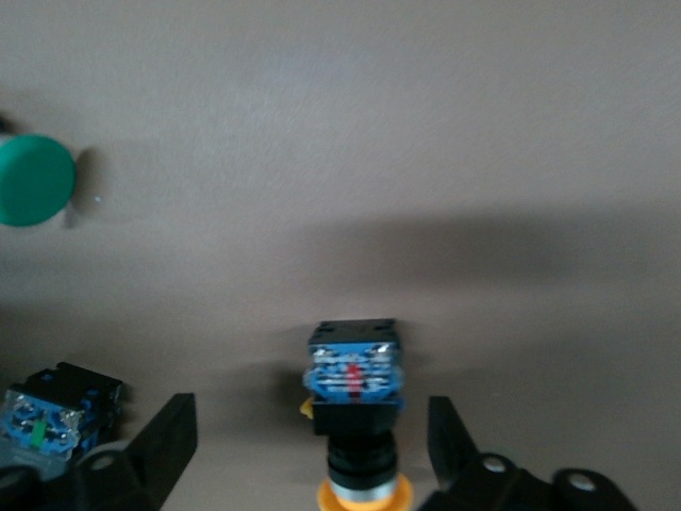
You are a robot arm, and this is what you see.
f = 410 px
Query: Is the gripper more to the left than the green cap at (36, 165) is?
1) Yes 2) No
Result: 2) No
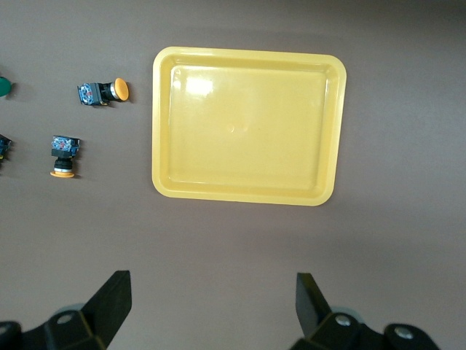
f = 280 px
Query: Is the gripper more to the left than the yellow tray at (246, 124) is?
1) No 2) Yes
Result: 2) Yes
